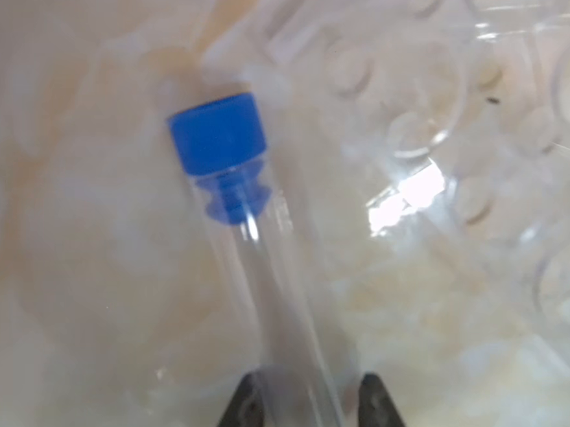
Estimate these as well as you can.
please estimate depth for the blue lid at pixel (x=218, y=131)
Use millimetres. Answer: 82 mm
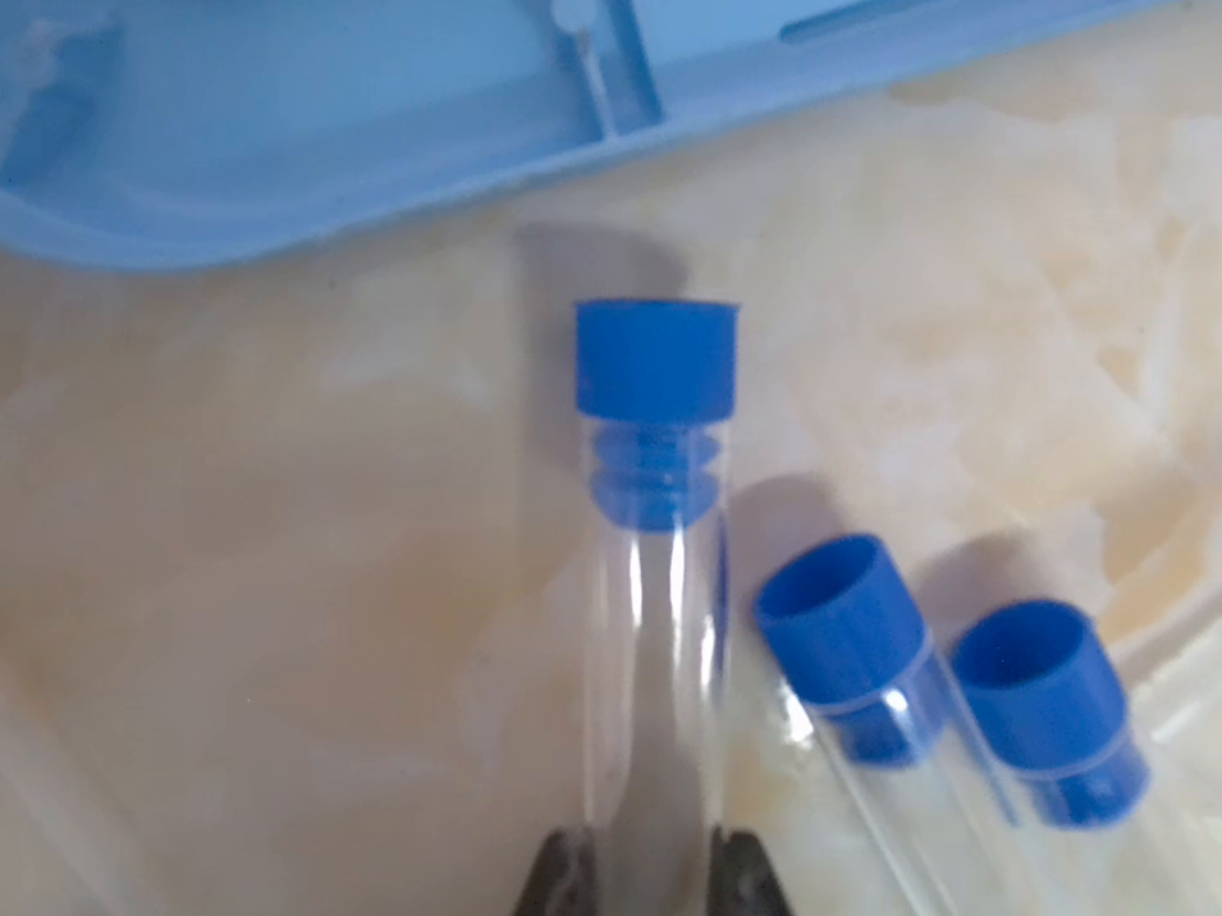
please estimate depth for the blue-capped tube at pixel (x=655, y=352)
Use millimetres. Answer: 80 mm
